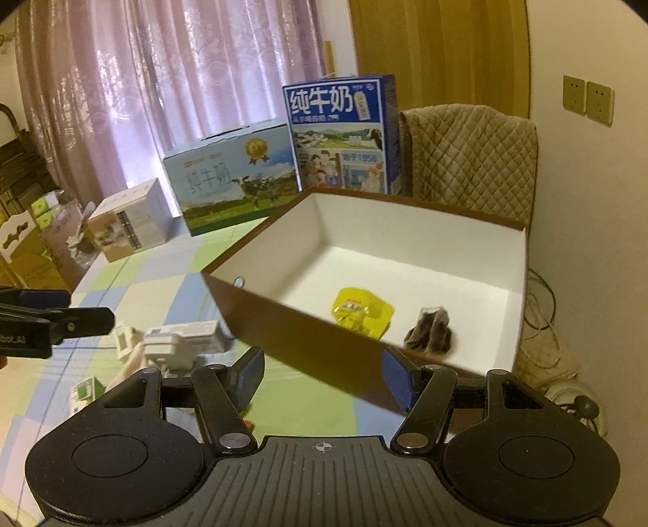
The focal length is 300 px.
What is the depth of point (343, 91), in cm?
50.8
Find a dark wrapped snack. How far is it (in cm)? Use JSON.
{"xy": [431, 336], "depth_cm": 31.4}
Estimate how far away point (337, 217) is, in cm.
50.0
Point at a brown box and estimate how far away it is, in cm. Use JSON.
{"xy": [291, 328], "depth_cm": 29.3}
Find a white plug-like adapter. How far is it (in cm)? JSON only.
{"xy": [165, 349], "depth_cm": 34.0}
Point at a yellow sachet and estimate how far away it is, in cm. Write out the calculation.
Position in the image: (363, 310)
Opposite edges: (334, 300), (390, 323)
Size in pixels = √((390 − 334)² + (323 − 300)²) = 61 px
Real size ≈ 8.1 cm
Depth = focal length × real size / size in pixels = 300 × 8.1 / 61 = 39.8 cm
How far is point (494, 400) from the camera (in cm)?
6.8
